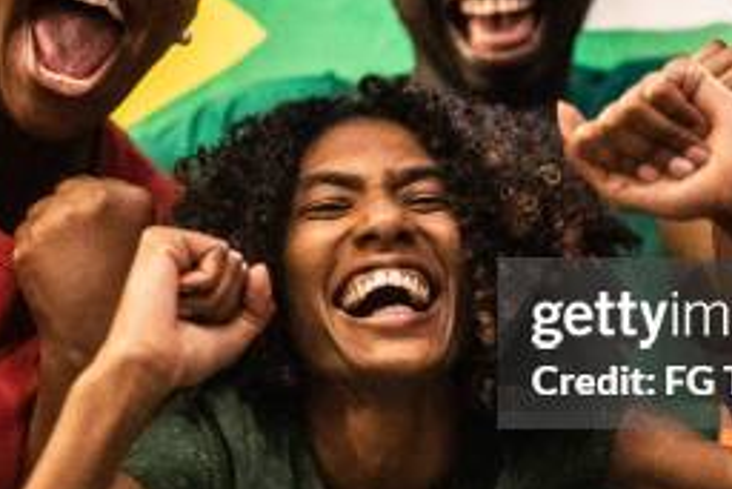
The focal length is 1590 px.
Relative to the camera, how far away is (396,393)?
3.81ft

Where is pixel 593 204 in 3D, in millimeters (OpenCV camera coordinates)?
(185, -33, 1299)

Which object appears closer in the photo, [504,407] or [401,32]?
[504,407]

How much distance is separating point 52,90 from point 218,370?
0.77 feet

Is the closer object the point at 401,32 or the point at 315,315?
the point at 315,315

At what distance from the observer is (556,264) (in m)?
1.24

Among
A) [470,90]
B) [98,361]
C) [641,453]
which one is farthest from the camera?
[470,90]

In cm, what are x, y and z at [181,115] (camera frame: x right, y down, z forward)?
(-19, -13, 162)

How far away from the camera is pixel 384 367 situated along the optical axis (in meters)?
1.13

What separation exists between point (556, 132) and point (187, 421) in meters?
0.43

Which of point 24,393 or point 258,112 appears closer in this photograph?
point 24,393

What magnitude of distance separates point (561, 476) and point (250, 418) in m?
0.23

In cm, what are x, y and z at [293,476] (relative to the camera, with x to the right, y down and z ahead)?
(-5, 16, 113)

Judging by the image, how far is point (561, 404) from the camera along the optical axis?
1178mm

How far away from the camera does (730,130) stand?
109 centimetres

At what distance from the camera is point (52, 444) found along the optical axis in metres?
1.01

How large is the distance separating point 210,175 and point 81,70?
0.49 ft

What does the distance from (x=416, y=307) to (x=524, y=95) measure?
41 centimetres

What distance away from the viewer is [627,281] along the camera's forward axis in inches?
50.0

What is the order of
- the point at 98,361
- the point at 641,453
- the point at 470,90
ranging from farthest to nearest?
1. the point at 470,90
2. the point at 641,453
3. the point at 98,361

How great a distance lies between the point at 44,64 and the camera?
3.74 feet

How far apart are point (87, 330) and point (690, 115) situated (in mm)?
437

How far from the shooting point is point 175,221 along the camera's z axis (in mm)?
1239
